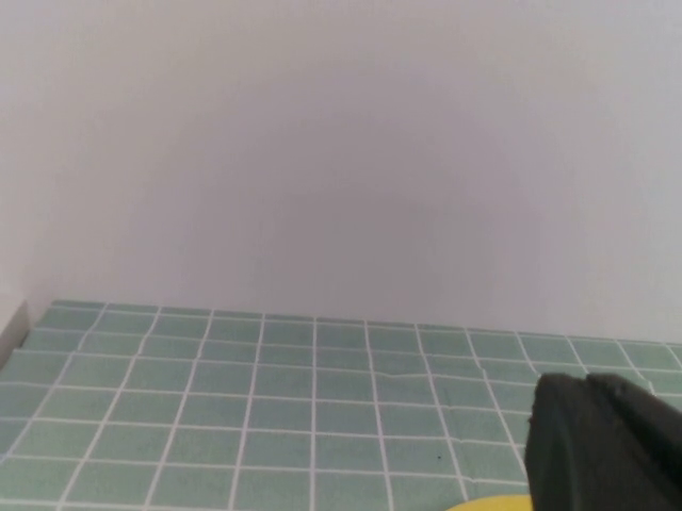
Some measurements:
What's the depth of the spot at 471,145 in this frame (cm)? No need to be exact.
approx. 55 centimeters
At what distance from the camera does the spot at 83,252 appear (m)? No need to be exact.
approx. 0.59 meters
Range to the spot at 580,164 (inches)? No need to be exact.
approx. 22 inches
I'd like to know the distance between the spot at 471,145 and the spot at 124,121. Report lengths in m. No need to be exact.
approx. 0.29 meters
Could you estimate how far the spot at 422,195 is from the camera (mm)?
approx. 572 millimeters
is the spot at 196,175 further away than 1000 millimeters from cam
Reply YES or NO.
NO
